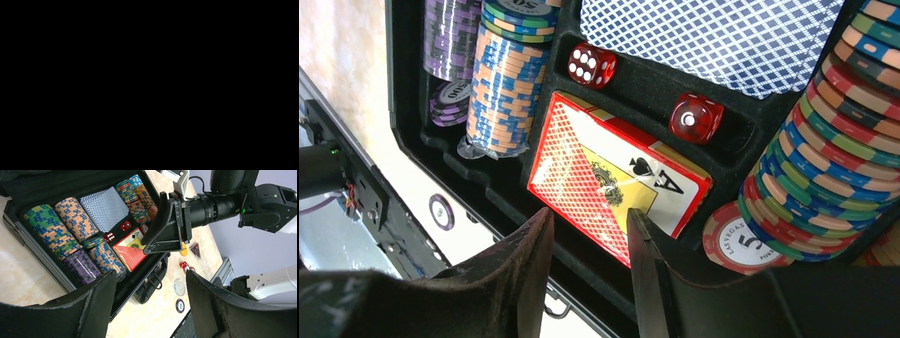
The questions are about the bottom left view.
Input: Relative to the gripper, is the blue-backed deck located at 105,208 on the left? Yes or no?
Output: yes
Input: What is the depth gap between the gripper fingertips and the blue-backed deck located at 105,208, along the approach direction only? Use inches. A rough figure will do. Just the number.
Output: 7
